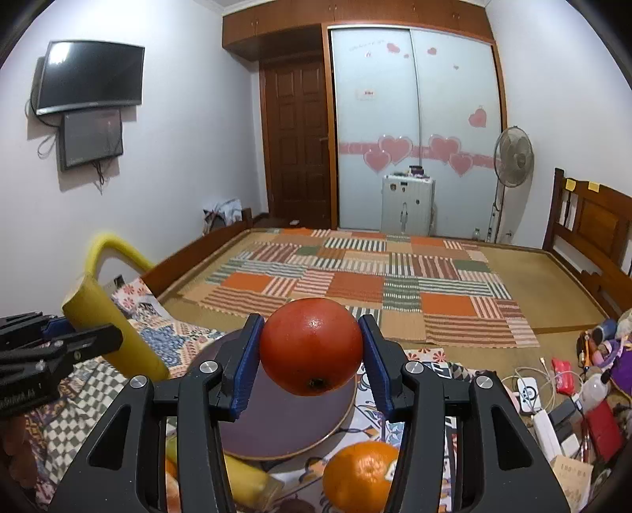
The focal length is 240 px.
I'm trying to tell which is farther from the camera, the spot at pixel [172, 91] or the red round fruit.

the spot at pixel [172, 91]

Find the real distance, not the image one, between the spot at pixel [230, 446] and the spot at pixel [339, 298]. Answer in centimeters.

60.3 cm

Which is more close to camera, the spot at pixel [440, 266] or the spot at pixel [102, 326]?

the spot at pixel [102, 326]

